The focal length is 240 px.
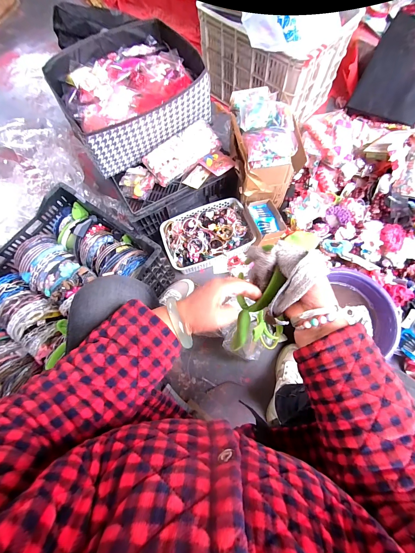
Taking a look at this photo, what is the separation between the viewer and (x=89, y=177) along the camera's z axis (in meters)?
1.069

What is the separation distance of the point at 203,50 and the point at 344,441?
1337mm

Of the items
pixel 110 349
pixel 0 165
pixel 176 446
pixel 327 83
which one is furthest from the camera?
pixel 327 83

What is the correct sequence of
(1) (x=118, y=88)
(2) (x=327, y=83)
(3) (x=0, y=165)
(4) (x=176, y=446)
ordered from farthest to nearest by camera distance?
(2) (x=327, y=83) → (3) (x=0, y=165) → (1) (x=118, y=88) → (4) (x=176, y=446)

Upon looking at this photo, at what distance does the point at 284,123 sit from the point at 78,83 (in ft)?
1.939

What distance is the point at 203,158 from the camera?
78.5cm

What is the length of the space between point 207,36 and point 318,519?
1.364 meters

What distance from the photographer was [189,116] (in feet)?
2.450

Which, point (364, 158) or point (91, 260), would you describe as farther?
point (364, 158)

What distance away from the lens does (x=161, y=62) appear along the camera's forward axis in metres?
0.714

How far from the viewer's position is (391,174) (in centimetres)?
88.3

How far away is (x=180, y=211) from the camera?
854mm

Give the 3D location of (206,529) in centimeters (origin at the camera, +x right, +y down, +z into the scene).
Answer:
(-0.1, 16.4, 15.8)

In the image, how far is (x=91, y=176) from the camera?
1.075 metres

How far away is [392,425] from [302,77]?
103.7 centimetres

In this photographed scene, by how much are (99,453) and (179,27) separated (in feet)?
6.140

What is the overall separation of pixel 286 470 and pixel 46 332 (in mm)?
672

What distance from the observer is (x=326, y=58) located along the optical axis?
86.9cm

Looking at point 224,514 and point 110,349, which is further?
point 110,349

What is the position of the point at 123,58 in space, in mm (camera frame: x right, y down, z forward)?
(-259, -674, 755)

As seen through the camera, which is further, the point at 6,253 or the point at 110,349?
the point at 6,253

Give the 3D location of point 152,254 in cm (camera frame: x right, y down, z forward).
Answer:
(-14.4, -5.7, 64.3)

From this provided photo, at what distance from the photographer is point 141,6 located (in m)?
1.414
